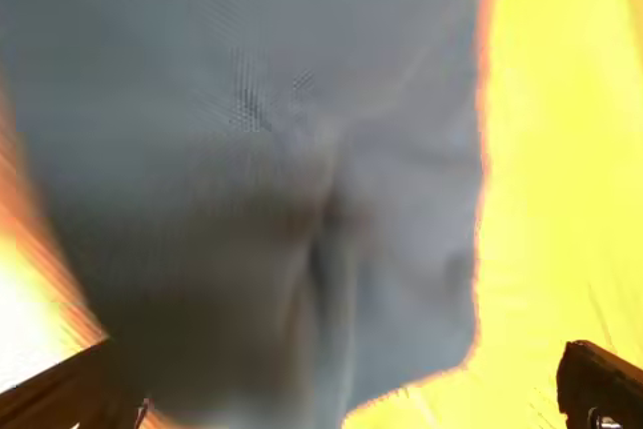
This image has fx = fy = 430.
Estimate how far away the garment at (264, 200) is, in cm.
27.3
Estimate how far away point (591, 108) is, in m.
0.401
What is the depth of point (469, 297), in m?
0.354
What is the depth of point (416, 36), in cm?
28.8
